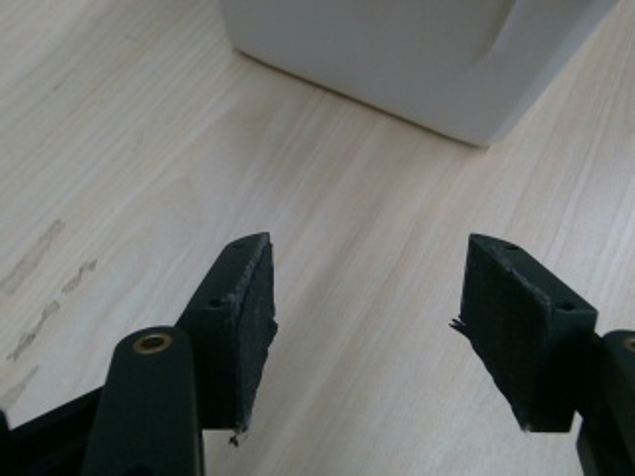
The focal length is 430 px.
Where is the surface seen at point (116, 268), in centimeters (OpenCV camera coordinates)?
(-9.2, 1.4, 20.0)

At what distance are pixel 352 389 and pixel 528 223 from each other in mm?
116

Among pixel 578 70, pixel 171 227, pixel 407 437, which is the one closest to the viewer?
pixel 407 437

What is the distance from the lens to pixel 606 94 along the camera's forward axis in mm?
232

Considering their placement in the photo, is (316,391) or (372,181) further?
(372,181)

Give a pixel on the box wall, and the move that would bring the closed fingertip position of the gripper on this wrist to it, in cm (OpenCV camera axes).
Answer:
[407,60], offset (2.5, -8.3, 6.7)

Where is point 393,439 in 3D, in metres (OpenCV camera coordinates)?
(0.031, 0.083, 0.175)

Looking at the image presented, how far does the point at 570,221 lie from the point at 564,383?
0.16 metres

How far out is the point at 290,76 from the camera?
0.23 meters

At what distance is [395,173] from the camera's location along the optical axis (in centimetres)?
21.5

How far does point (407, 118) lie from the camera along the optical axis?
217mm

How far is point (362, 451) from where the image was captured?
6.85 inches

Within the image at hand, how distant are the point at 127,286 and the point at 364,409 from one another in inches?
4.63

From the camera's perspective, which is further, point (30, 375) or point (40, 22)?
point (40, 22)

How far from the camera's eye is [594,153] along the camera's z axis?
0.22 meters

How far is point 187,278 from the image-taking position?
0.20 metres

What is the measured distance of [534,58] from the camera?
151 millimetres

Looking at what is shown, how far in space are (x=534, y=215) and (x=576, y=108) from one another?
7.2 cm
